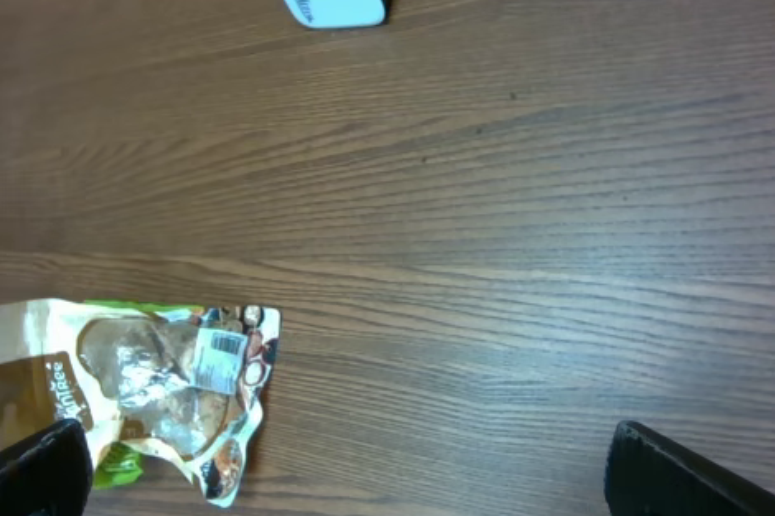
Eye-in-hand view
how far sideways is the white label at <220, 345> from the tool tip
Measure in inches. Round it. Leave out the unit. Positive means right. Answer: -4
What forward advance puts the fingertips level with the white label at <220, 345>? Measure in inches. Round it. Leave out the unit. Answer: 12
